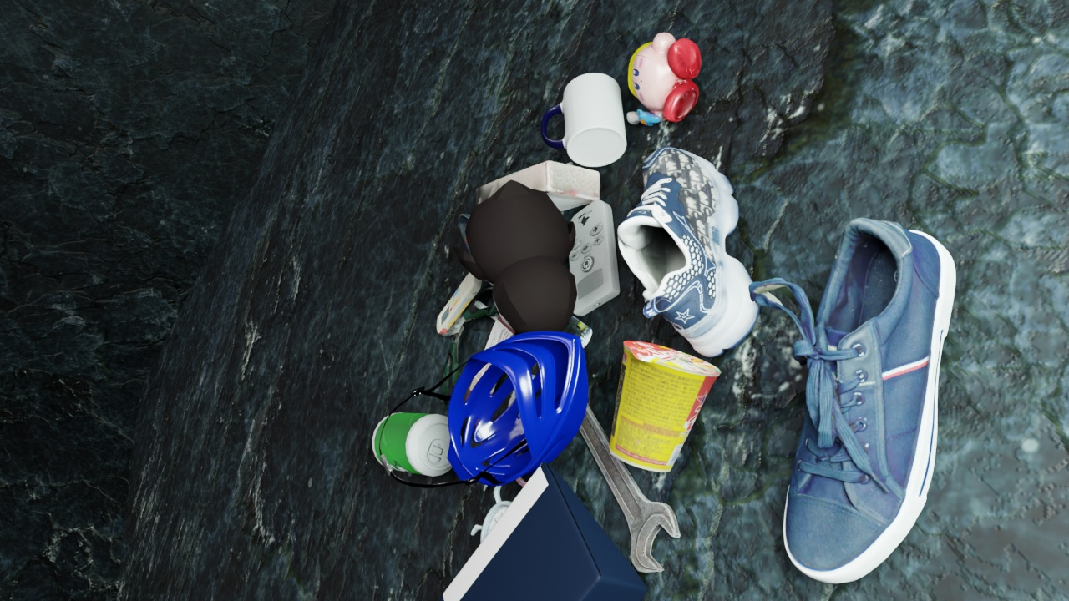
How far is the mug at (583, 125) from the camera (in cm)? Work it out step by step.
Endpoints: (587, 73), (587, 167)
True span ≈ 12.7 cm
Apparent span = 167 - 73 = 94 px
Focal length ≈ 770 px
Distance = focal length · true span / apparent span = 770 · 12.7 / 94 = 104.0 cm
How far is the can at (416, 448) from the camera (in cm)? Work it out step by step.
Endpoints: (371, 444), (449, 444)
True span ≈ 11.5 cm
Apparent span = 449 - 371 = 78 px
Distance = focal length · true span / apparent span = 770 · 11.5 / 78 = 113.5 cm
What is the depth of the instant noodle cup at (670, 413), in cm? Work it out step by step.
Endpoints: (674, 349), (633, 466)
True span ≈ 12.6 cm
Apparent span = √((674 - 633)² + (466 - 349)²) = 124 px
Distance = focal length · true span / apparent span = 770 · 12.6 / 124 = 78.2 cm
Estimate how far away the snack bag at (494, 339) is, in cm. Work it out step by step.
Endpoints: (494, 315), (469, 391)
True span ≈ 11.4 cm
Apparent span = √((494 - 469)² + (391 - 315)²) = 80 px
Distance = focal length · true span / apparent span = 770 · 11.4 / 80 = 109.7 cm
